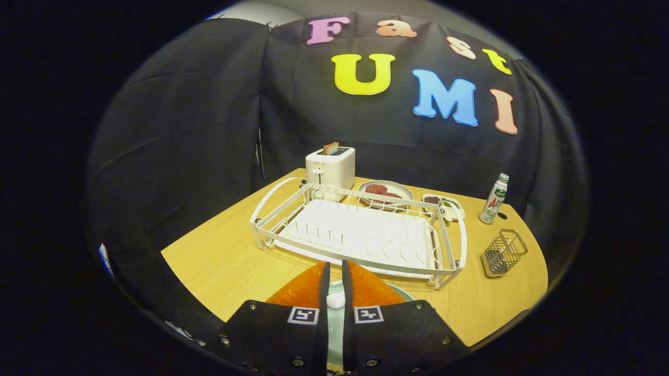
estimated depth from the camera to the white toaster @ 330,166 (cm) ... 51
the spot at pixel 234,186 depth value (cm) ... 87
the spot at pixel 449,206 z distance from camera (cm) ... 52
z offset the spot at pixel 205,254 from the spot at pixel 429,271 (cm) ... 9
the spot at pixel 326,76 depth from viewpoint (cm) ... 72
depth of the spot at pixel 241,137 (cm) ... 82
